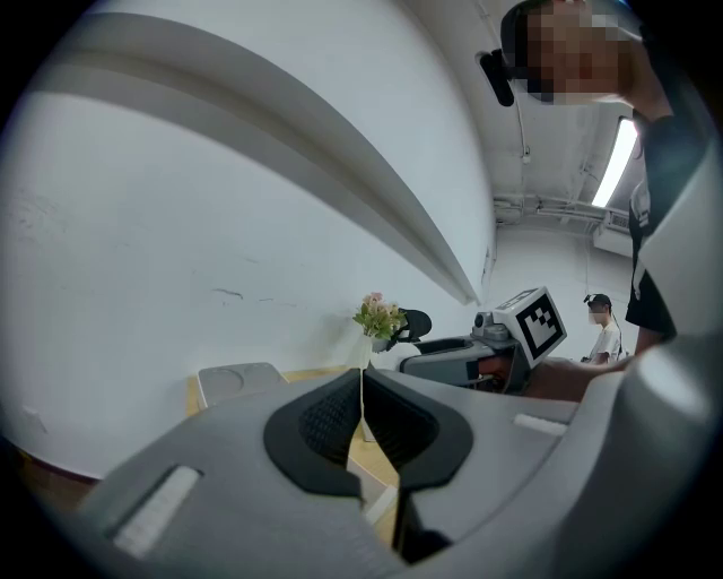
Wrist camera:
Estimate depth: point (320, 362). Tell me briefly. I'd say 65.8 centimeters.
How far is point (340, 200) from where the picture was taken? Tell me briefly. Approximately 57.9 centimeters.
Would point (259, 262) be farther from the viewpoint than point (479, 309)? no
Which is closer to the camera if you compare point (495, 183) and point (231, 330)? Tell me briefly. Point (231, 330), I think.
